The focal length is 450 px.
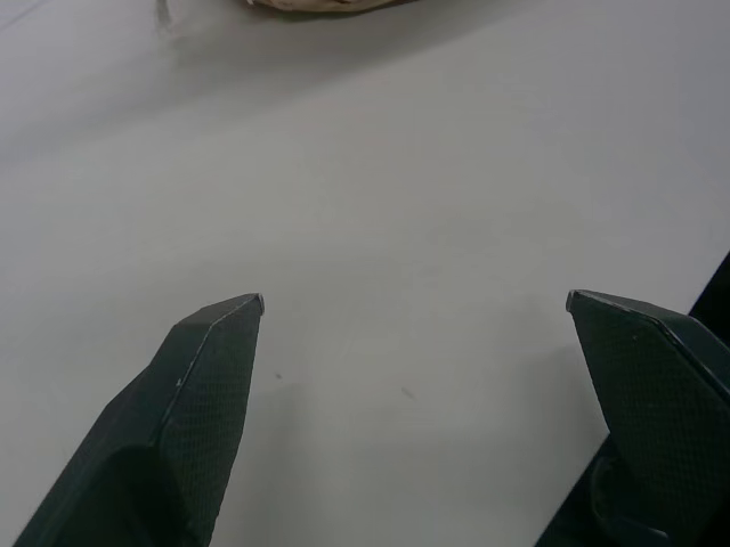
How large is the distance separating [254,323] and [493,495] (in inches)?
2.46

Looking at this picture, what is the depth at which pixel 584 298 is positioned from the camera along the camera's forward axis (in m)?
0.093

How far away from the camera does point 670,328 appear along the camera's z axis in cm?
6.9

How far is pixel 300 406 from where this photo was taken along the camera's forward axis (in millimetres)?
107

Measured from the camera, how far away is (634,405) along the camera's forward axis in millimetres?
76

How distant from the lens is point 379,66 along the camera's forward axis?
20.0cm

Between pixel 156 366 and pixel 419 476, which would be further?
pixel 419 476

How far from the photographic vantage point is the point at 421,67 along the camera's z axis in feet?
0.634

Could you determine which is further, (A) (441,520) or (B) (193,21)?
(B) (193,21)

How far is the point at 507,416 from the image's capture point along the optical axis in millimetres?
101

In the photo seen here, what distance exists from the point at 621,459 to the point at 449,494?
3.6cm

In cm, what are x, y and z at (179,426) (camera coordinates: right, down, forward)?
(-2.5, 2.0, 6.0)

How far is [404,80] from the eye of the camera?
0.191m

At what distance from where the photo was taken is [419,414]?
10.6 cm

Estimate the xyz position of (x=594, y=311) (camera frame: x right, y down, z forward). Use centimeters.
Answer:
(4.6, 0.7, 8.9)

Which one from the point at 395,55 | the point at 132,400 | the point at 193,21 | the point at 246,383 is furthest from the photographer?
the point at 193,21

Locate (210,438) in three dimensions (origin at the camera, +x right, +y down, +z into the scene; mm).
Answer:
(-24, 25, 69)

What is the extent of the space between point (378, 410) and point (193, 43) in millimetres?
232

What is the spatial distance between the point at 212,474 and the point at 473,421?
0.194 feet

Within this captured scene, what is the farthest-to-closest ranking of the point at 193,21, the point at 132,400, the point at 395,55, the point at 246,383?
the point at 193,21 > the point at 395,55 > the point at 246,383 > the point at 132,400

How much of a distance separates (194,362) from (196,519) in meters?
0.022

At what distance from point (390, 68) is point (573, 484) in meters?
0.173

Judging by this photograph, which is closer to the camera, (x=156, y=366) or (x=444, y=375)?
(x=156, y=366)
